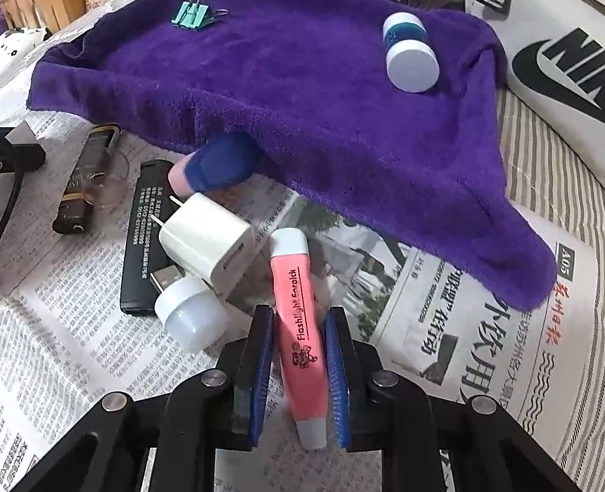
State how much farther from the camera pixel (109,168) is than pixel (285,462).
0.062 metres

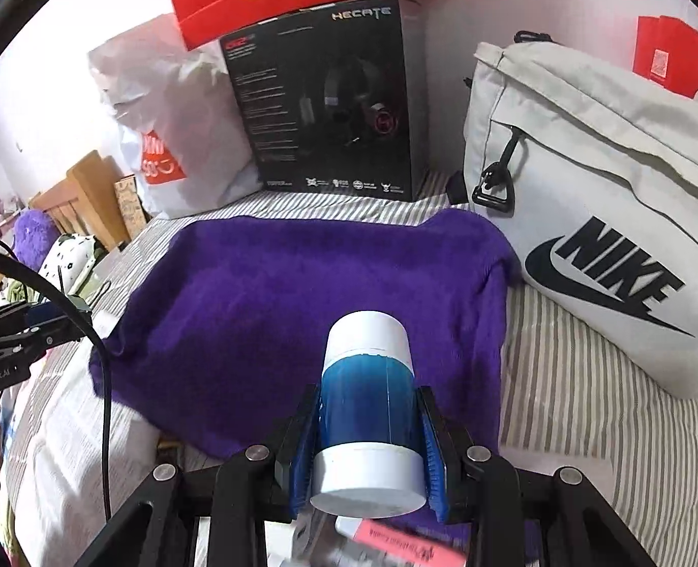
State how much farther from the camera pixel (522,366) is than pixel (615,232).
0.049 metres

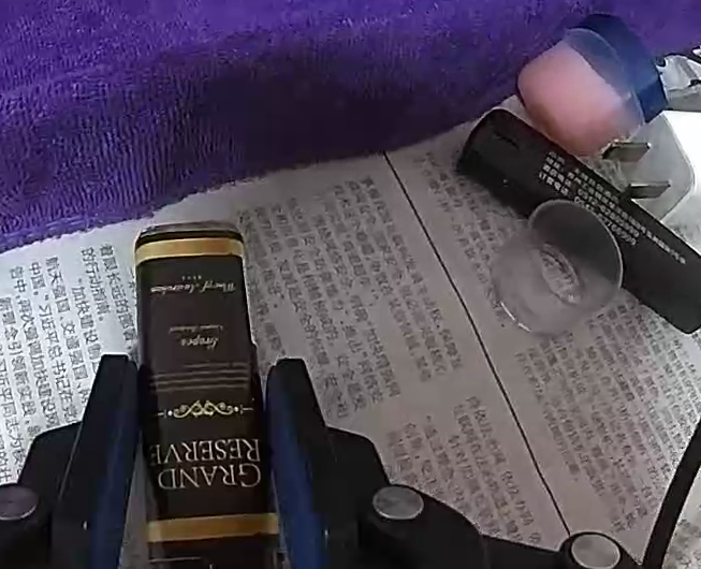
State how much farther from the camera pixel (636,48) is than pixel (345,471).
0.069 metres

